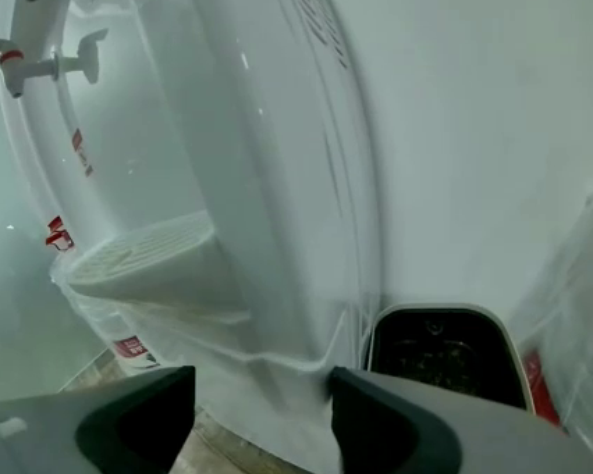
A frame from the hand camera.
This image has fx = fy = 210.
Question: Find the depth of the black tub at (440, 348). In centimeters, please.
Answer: 29.1 centimeters

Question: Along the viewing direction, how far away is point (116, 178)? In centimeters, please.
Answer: 12.4 centimeters

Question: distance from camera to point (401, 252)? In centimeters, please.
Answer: 32.6 centimeters

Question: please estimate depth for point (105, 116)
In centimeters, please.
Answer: 10.1 centimeters

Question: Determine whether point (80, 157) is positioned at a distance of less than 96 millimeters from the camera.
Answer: no

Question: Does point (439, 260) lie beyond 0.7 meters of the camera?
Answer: no

